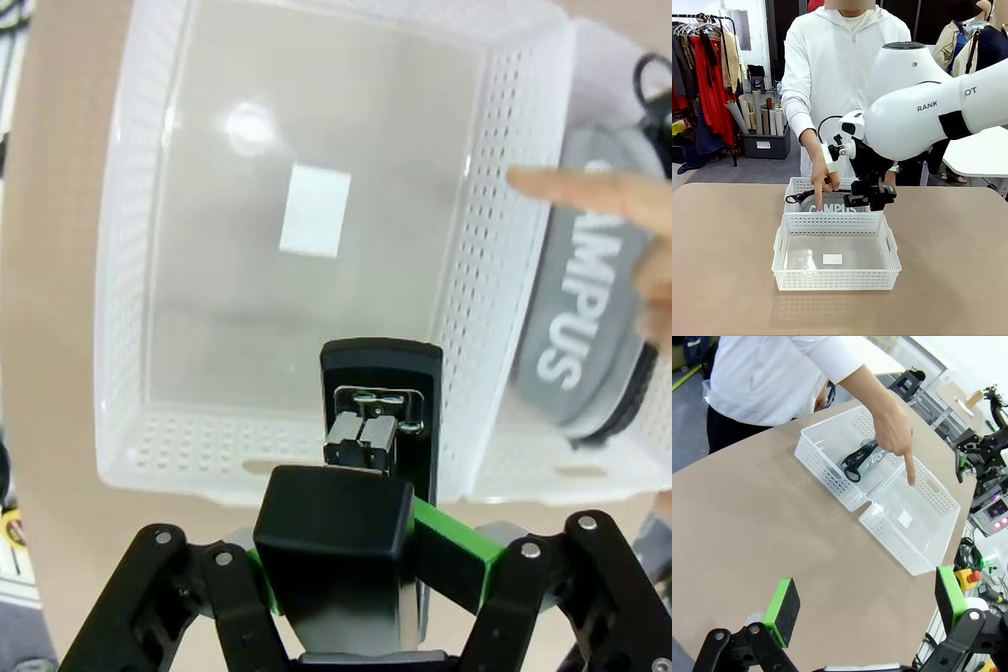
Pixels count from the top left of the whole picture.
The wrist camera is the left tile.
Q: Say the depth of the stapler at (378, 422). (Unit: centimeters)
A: 12.0 cm
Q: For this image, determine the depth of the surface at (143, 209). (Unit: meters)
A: 0.264 m
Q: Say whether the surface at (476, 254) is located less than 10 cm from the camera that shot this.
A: no
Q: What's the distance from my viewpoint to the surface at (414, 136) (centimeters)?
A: 29.3 cm
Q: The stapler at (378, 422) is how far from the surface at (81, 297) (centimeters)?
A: 24.6 cm
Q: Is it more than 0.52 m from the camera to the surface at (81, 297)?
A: no
